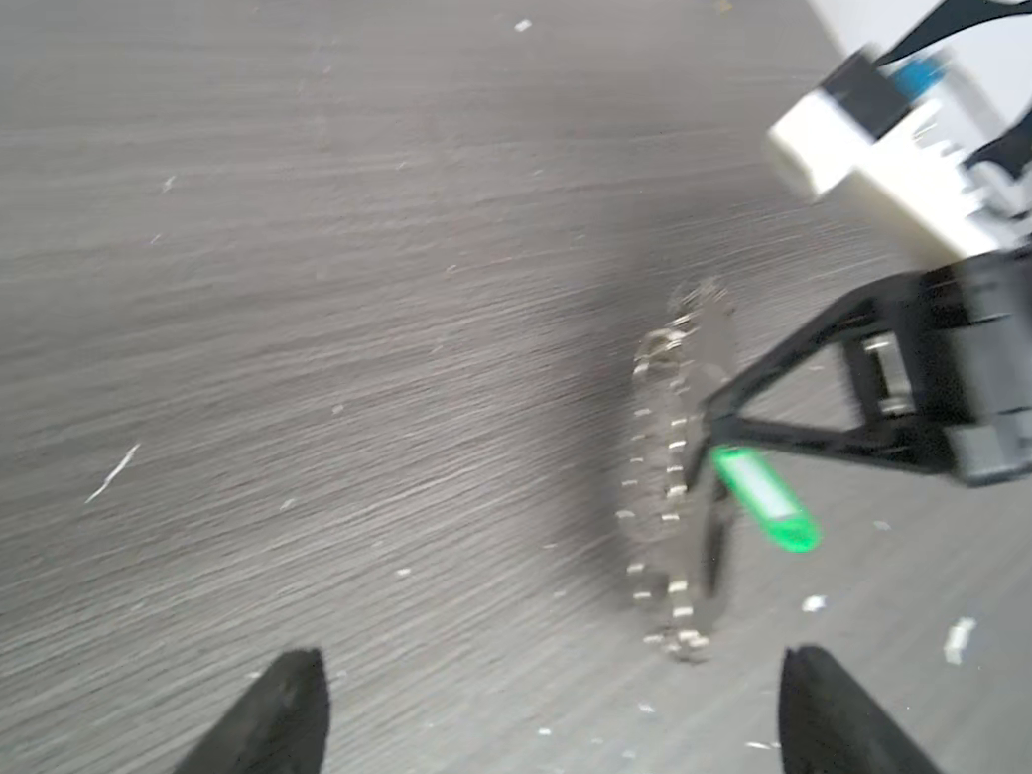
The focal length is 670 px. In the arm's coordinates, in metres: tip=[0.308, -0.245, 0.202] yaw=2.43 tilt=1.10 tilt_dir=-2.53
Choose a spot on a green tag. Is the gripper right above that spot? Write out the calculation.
Green tag: at (750, 478)
Where the gripper would land: (312, 744)
Offset right in the picture ≈ 0.137 m
Offset up in the picture ≈ 0.081 m
Picture right, in the arm's axes = (cos(yaw), sin(yaw)) = (cos(2.43), sin(2.43)) = (-0.757, 0.653)
Picture up, in the arm's axes = (-sin(yaw), cos(yaw)) = (-0.653, -0.757)
Move = offset right · picture right + offset up · picture up = 0.137 · (-0.757, 0.653) + 0.081 · (-0.653, -0.757) = (-0.157, 0.028) m
New position = tip + move = (0.308, -0.245) + (-0.157, 0.028) = (0.151, -0.217) m
Length of the move = √((-0.157)² + 0.028²) = 0.159 m
Lined up (within 0.02 m)? 0.159 ≥ 0.02, so no
